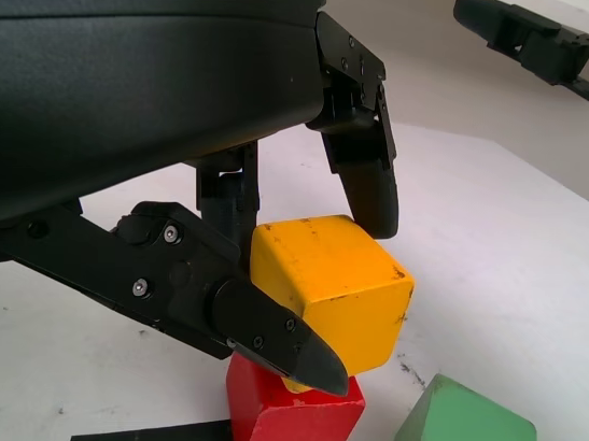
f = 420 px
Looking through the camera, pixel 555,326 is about 0.33 m away.
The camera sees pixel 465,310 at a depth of 0.31 m.
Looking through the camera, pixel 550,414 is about 0.25 m away.
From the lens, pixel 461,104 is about 0.70 m away.
